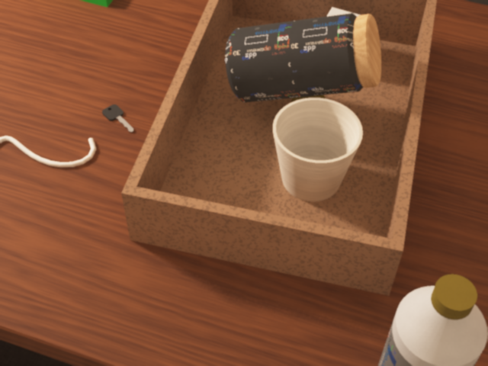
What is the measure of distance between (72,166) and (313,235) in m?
0.29

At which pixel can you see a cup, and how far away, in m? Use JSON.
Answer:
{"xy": [315, 140], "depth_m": 0.797}

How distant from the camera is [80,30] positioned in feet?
3.13

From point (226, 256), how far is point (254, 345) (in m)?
0.10

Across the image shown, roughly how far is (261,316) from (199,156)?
206mm

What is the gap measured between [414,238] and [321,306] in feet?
0.42

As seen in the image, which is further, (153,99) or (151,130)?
(153,99)

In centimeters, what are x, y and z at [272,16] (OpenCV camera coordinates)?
(3.7, -21.4, 95.6)

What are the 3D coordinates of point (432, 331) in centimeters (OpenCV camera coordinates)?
(13.7, 10.8, 54.1)

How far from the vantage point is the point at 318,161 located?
710mm

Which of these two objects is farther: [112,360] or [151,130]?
[151,130]

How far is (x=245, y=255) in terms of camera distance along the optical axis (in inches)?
28.22

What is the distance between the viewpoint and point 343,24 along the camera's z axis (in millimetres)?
748

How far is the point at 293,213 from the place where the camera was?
767 mm

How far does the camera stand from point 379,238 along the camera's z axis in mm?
659

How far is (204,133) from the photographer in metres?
0.84

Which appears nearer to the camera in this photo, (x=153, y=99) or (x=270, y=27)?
(x=270, y=27)

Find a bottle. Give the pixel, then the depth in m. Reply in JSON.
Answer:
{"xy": [437, 326], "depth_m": 0.539}

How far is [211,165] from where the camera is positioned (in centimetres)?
80.7
